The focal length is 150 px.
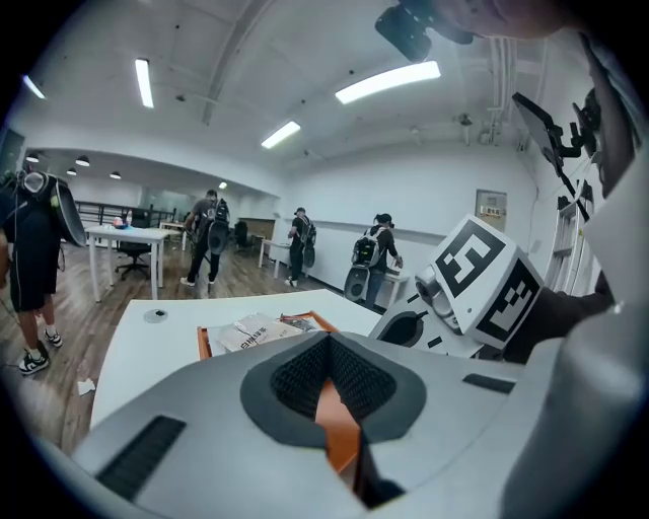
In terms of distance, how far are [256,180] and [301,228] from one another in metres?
2.44

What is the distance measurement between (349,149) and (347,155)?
0.474ft

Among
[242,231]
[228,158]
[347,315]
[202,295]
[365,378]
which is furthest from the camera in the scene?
[242,231]

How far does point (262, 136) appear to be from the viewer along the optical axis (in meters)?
3.01

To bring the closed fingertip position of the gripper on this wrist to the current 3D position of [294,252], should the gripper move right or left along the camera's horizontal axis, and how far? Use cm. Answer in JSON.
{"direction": "left", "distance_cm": 62.7}

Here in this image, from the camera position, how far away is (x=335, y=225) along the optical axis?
3.29 m

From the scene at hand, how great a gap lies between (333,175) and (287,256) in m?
2.51

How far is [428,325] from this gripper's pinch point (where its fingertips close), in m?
0.09

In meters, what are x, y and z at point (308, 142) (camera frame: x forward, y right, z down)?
(3.057, -0.432, -2.654)

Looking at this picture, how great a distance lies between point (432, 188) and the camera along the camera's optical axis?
1.99 meters

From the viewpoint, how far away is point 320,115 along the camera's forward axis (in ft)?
7.27

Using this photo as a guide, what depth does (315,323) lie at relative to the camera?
31.6 cm

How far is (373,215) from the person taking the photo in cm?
266.5

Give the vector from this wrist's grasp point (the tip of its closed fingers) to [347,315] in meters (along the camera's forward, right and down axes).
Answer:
(0.451, 0.068, 0.173)

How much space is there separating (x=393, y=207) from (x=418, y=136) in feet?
4.05

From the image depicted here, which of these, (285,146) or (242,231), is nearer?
(285,146)

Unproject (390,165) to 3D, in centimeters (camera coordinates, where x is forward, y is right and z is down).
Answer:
(241.7, 114.7, -164.7)

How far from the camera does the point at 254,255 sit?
4.99 metres

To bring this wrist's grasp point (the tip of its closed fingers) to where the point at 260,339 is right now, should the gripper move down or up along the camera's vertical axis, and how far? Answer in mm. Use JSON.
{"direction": "down", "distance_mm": 64}

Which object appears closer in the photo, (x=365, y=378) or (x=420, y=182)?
(x=365, y=378)

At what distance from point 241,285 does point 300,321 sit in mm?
2547

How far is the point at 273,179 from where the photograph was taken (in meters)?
4.12

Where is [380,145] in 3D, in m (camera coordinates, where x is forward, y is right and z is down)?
(2.504, 1.035, -2.165)

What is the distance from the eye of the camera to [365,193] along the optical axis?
276.0cm

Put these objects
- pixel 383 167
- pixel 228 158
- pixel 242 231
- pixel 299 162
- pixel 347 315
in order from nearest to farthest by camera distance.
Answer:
pixel 347 315 < pixel 383 167 < pixel 228 158 < pixel 299 162 < pixel 242 231

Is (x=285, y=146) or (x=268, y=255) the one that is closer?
(x=285, y=146)

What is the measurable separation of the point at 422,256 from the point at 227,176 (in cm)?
466.6
